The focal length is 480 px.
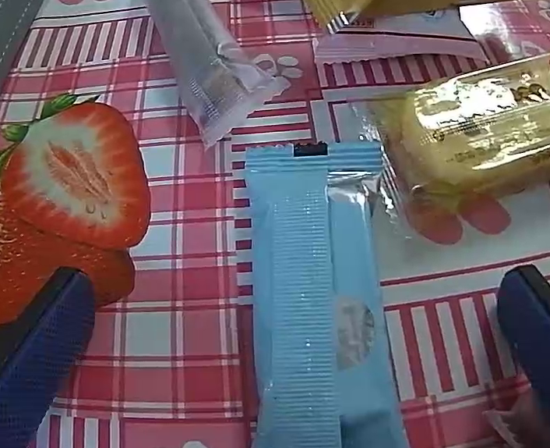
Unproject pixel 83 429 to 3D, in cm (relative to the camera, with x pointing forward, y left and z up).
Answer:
(10.1, 4.5, -5.1)

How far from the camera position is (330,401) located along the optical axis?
91 mm

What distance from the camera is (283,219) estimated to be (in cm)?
11.3

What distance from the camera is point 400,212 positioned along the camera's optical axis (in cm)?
12.5

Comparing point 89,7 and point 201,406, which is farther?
point 89,7

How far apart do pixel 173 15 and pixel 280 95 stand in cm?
4.9

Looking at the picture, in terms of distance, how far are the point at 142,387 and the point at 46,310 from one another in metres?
0.030

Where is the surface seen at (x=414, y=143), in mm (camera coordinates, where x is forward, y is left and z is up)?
(123, -37, 21)

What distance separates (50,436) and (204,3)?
14.0 centimetres

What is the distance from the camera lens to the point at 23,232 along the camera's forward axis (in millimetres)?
127

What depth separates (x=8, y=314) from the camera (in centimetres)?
11.5

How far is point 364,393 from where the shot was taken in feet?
0.298

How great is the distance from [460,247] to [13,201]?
0.130 m

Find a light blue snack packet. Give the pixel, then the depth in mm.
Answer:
[325,338], 96 mm

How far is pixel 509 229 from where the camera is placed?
0.403 feet

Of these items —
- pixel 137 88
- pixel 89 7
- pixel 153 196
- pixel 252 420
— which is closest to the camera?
pixel 252 420

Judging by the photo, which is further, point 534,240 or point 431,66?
point 431,66

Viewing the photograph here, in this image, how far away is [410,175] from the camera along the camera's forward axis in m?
0.124
